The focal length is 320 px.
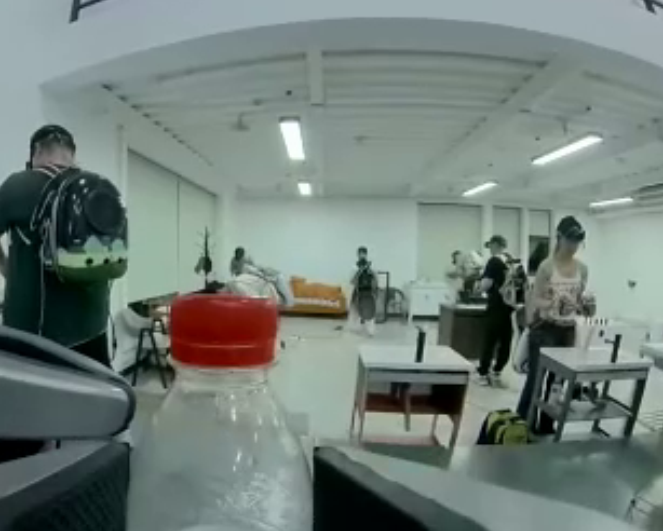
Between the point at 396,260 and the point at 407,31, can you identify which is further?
the point at 396,260

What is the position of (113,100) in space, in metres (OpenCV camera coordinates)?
(-2.046, -1.741, 2.617)

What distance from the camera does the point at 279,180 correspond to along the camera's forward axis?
6.084 metres

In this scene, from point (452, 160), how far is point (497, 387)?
3.181 meters

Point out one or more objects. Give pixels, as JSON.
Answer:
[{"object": "red cap", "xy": [225, 331]}]

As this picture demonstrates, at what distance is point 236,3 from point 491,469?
298.2 centimetres

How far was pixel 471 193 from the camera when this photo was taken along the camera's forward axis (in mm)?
6598

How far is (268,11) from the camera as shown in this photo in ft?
5.572

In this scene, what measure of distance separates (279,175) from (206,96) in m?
2.992

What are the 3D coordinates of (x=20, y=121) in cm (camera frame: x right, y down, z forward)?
(-212.3, -113.3, 156.8)

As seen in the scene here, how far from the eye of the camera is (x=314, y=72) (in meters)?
2.464

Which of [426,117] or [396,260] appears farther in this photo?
[396,260]

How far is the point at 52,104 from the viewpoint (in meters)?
1.876

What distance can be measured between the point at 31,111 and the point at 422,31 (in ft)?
9.055

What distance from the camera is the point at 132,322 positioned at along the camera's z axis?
2889 millimetres

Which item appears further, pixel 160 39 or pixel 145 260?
pixel 145 260

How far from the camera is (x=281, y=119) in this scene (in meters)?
2.986

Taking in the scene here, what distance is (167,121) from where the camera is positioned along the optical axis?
347.4cm
